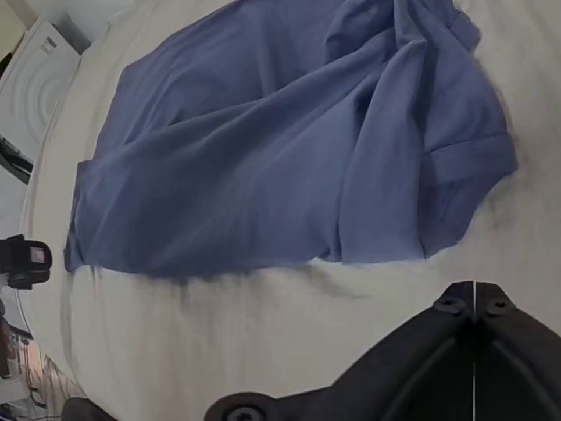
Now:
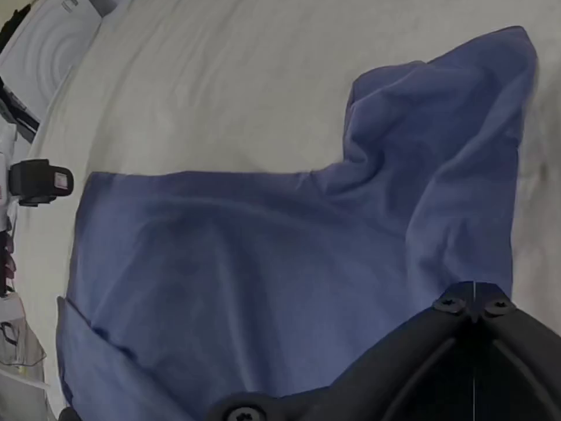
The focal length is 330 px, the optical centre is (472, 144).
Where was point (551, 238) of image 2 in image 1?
[483, 37]
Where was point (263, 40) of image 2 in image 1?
out of view
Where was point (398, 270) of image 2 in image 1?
[348, 82]
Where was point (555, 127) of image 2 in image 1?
out of view
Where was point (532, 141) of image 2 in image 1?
out of view
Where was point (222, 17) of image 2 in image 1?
out of view
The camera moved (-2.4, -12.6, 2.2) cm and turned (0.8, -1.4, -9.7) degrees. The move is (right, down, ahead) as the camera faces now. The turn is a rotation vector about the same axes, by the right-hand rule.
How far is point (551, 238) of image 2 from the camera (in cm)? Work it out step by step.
Match in image 1: (483, 37)
Lens distortion: small
Corrected for the turn = (483, 37) rotated by (-0.8, 1.4, 9.7) degrees = (508, 46)
Shift in y = 46 - 238 = -192 px
Pixels from centre = 46 - 144 = -98 px
Depth = (focal length * move down - pixels from centre * move ahead) / shift = (330 * (-12.6) - (-98) * 2.2) / (-192) = (-4158 - (-215.6)) / (-192) = -3942.4 / (-192) = 20.5 cm
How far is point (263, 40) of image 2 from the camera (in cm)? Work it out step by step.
Match in image 1: out of view, so can't triangulate
Depth by eye ≈ 34.3 cm
